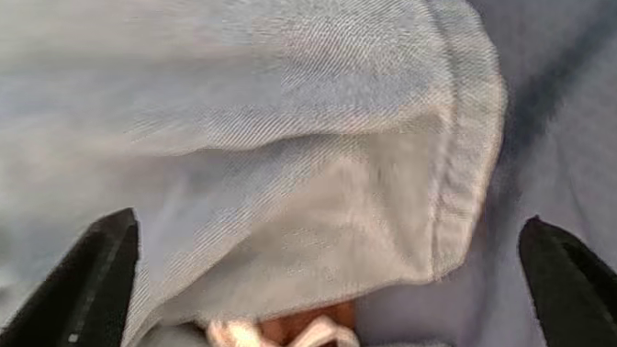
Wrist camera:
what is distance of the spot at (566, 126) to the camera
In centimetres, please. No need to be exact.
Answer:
26 centimetres
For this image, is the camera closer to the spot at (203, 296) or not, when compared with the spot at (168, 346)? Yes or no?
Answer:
yes
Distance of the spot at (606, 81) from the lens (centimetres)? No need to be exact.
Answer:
25 centimetres
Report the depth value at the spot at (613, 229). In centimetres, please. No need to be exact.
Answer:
26 centimetres
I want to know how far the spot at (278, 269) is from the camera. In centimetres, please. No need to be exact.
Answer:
26 centimetres
